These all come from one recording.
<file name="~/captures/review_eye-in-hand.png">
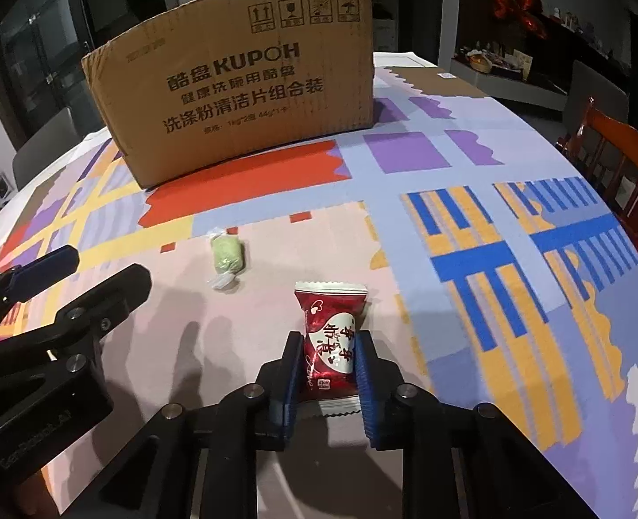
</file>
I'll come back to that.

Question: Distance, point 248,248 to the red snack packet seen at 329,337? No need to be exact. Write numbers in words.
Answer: nine centimetres

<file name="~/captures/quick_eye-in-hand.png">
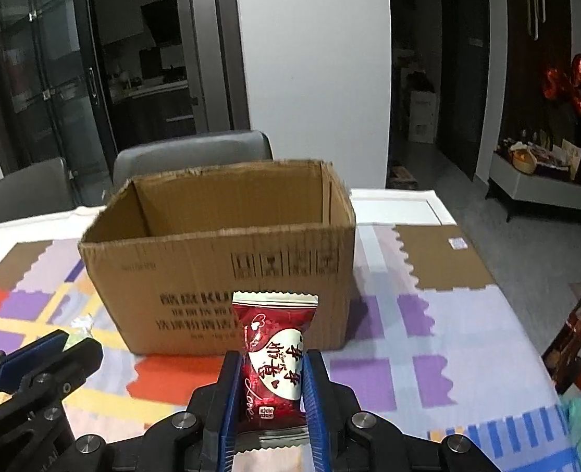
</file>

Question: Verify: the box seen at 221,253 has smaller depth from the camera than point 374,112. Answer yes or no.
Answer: yes

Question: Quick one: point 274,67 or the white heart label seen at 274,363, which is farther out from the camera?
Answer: point 274,67

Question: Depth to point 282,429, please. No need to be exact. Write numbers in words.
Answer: ten centimetres

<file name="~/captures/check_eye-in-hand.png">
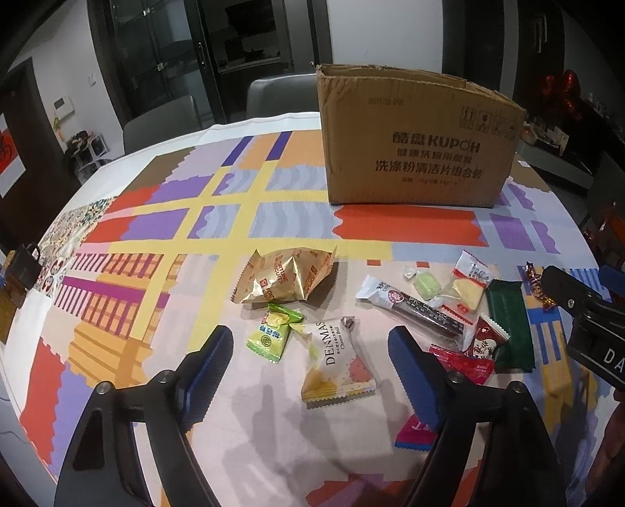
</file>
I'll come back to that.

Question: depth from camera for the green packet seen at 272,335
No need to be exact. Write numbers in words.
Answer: eighteen centimetres

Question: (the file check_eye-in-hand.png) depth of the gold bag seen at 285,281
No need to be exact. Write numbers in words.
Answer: nineteen centimetres

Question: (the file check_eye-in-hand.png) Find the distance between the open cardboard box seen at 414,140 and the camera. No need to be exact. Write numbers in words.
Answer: twenty centimetres

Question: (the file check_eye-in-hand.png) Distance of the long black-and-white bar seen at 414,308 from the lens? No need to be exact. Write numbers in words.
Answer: eighteen centimetres

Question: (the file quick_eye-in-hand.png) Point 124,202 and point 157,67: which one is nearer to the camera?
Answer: point 124,202

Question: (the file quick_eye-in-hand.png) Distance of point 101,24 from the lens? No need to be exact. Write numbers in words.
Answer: two hundred fifty-eight centimetres

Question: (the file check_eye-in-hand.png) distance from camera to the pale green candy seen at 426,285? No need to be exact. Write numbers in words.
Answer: twenty centimetres

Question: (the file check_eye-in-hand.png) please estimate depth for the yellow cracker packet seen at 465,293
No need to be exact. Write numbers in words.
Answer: eighteen centimetres

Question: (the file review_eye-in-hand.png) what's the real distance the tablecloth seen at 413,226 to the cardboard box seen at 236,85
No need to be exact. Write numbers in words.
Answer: seventeen centimetres

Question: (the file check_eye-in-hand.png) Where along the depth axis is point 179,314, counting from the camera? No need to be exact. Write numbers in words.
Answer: twenty-one centimetres

